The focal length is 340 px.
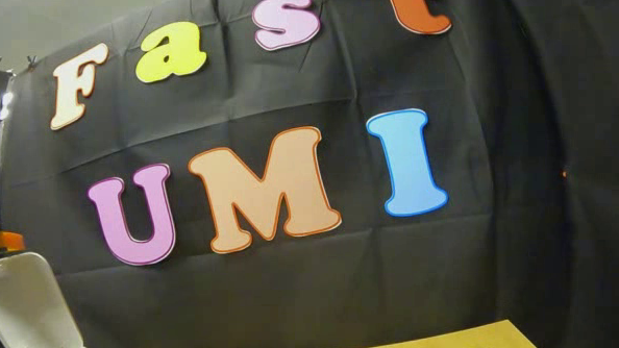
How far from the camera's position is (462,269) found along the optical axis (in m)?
0.865

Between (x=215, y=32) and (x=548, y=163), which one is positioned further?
(x=215, y=32)

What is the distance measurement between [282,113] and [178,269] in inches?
23.56

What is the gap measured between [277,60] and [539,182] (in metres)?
0.866

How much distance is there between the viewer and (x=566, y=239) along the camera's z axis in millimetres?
822

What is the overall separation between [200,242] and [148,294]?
0.881 feet

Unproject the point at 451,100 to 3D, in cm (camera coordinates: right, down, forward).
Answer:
(40.8, -26.7, 94.1)

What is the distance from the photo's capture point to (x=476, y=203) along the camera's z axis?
0.880m

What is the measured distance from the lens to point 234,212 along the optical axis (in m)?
0.941

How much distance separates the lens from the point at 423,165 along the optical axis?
92.3cm

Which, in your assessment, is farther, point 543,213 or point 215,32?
point 215,32

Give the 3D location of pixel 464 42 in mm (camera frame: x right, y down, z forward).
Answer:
(472, -507, 948)

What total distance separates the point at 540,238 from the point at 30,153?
180.1 centimetres

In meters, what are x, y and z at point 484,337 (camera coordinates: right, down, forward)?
(0.492, 0.470, 0.755)

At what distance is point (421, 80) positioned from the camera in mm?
967

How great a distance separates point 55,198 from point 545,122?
1.625 metres

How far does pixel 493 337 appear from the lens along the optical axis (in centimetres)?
73.9

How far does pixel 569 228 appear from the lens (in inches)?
32.19

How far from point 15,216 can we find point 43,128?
41.1 cm

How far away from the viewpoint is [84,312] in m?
0.930
